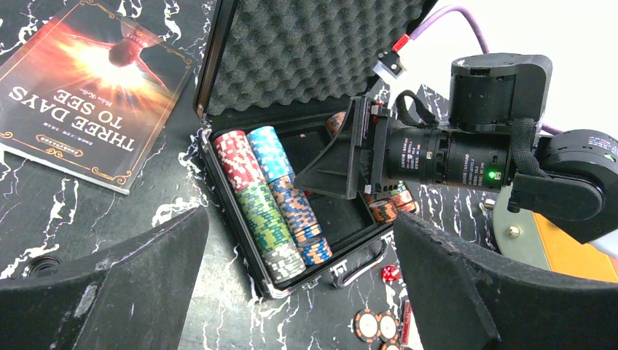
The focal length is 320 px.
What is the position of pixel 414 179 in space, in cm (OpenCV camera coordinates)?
(10.9, 0.2, 30.8)

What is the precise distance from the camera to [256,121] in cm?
39.7

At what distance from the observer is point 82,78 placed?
0.33m

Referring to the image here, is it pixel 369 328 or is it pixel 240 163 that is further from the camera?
pixel 369 328

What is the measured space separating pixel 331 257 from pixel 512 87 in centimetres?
24.6

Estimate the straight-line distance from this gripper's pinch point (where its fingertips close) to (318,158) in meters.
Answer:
0.19

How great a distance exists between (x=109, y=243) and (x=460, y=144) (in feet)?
1.10

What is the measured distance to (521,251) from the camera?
581 mm

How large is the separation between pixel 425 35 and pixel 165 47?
0.55 meters

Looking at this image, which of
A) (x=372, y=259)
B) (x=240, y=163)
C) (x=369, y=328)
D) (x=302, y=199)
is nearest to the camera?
(x=240, y=163)

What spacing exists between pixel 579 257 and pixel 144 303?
0.66 metres

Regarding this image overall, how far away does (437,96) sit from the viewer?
2.549 ft

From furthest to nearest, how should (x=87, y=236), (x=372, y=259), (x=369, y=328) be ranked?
(x=372, y=259)
(x=369, y=328)
(x=87, y=236)

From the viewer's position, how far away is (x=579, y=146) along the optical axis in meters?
0.24

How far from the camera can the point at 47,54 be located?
1.060 ft

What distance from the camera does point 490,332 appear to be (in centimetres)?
7.2

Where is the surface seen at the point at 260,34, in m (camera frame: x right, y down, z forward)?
(-0.042, -0.142, 0.311)

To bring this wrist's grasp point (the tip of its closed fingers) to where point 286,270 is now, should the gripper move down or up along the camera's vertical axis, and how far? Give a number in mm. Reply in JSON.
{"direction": "down", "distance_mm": 80}

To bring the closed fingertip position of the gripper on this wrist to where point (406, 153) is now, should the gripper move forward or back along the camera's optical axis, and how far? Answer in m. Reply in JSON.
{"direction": "forward", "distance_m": 0.146}

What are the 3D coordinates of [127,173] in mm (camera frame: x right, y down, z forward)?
(-180, -4, 322)

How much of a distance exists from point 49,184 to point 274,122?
9.67 inches

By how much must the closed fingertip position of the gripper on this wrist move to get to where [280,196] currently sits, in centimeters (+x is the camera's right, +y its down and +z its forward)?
(-2.5, 0.4, 22.4)

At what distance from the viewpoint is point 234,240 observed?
0.36 meters

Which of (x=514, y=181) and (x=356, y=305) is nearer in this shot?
(x=514, y=181)

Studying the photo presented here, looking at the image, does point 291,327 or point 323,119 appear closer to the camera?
point 291,327

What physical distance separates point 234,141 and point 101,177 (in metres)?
0.14

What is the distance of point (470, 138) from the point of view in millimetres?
272
